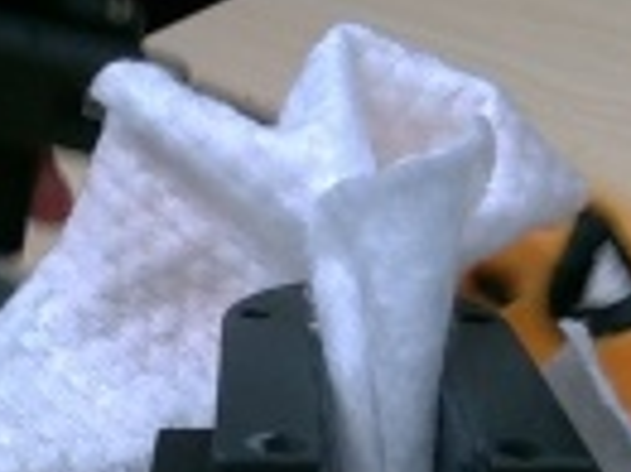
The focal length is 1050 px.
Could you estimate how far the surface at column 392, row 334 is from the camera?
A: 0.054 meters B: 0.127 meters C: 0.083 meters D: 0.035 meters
C: 0.083 meters

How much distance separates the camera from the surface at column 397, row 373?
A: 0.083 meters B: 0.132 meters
A: 0.083 meters

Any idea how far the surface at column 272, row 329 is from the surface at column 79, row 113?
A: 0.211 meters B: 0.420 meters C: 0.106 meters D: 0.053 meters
C: 0.106 meters

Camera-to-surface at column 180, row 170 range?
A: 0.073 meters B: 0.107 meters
B: 0.107 meters

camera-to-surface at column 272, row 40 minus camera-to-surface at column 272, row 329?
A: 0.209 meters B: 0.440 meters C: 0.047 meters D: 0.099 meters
B: 0.440 meters

